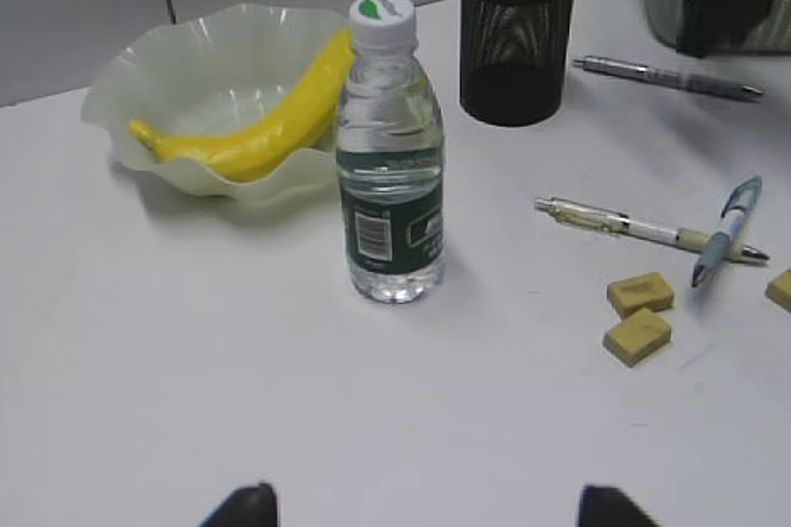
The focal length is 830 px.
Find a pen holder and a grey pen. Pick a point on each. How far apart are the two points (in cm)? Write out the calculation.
Pen holder: at (516, 41), depth ≈ 56.9 cm
Grey pen: at (668, 76), depth ≈ 64.8 cm
Difference in the image plane ≈ 12.8 cm
Depth difference = 64.8 − 56.9 = 7.9 cm
Straight-line distance = √(difference in the image plane² + depth difference²) = √(12.8² + 7.9²) = 15.0 cm
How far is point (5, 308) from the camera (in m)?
0.500
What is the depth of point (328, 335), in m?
0.476
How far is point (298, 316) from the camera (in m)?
0.487
